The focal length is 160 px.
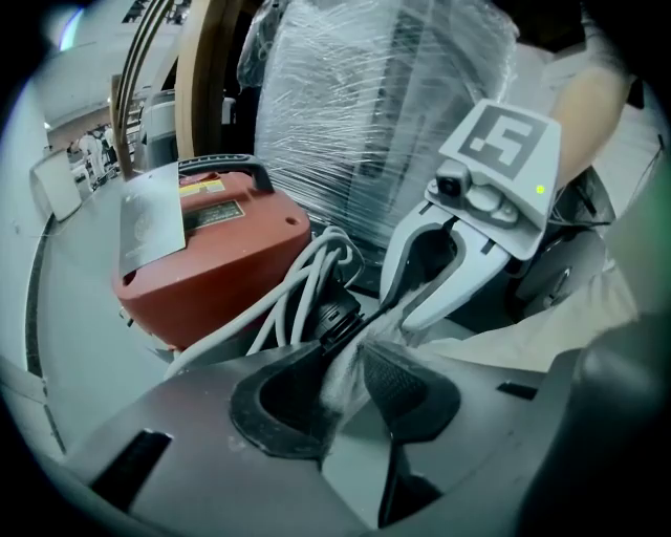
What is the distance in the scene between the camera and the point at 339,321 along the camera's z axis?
0.119m

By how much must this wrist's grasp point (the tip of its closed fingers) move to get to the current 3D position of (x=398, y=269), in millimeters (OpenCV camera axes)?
(47, -51, 26)

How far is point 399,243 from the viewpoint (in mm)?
141

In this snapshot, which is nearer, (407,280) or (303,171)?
(407,280)

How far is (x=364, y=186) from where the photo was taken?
35.4 cm

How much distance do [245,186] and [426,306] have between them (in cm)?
21.3

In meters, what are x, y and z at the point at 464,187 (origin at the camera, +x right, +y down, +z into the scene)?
(0.093, -0.058, 0.089)

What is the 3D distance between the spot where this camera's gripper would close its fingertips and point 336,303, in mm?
30

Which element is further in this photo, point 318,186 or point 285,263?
point 318,186

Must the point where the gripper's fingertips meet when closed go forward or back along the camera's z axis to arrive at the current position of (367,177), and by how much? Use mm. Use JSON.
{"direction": "forward", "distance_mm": 229}

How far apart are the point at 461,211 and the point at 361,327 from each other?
123mm

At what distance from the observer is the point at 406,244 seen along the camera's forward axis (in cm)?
13.5

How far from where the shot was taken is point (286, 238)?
0.104 meters

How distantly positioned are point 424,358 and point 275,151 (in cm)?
49.1

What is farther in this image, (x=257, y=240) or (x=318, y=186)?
(x=318, y=186)

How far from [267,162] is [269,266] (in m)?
0.425

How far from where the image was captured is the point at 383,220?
0.403 metres

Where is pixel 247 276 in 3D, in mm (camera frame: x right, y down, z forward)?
(-54, 6, 88)

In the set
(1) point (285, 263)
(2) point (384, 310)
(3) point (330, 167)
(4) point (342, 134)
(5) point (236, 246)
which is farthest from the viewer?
(3) point (330, 167)

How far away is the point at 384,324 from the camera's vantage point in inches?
4.72

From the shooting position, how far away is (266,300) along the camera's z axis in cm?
9.0

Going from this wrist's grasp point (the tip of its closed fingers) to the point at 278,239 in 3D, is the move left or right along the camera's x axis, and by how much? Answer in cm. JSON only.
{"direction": "left", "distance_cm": 4.7}

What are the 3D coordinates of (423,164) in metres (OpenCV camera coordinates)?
(0.191, -0.229, 0.291)

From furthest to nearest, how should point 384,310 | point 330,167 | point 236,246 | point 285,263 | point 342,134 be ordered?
point 330,167
point 342,134
point 384,310
point 285,263
point 236,246

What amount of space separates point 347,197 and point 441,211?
302mm

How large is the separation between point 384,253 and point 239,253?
43.9cm

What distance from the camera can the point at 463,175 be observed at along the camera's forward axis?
0.084 meters
